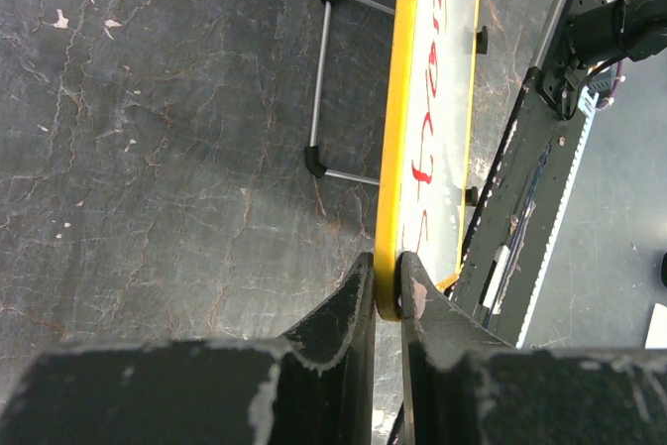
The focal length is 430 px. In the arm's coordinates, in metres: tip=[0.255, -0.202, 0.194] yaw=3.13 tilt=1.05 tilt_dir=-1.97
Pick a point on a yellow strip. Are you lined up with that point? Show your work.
Yellow strip: pixel (382, 298)
Where the gripper would land if lowered vertically: (247, 246)
Gap right in the image ≈ -0.027 m, ignoring height (the point only appears right of the landing spot because of the viewpoint)
Gap up in the image ≈ -0.004 m
Image right, in the arm's axes = (cos(yaw), sin(yaw)) = (cos(3.13), sin(3.13)) = (-1.000, 0.012)
Image up, in the arm's axes = (-sin(yaw), cos(yaw)) = (-0.012, -1.000)
Move = gap right × image right + gap up × image up = -0.027 × (-1.000, 0.012) + (-0.004) × (-0.012, -1.000) = (0.027, 0.004) m
Goal = tip + move = (0.255, -0.202) + (0.027, 0.004) = (0.282, -0.198) m
Distance to move = √(0.027² + 0.004²) = 0.027 m
Lined up (within 0.02 m)? 0.027 ≥ 0.02, so no
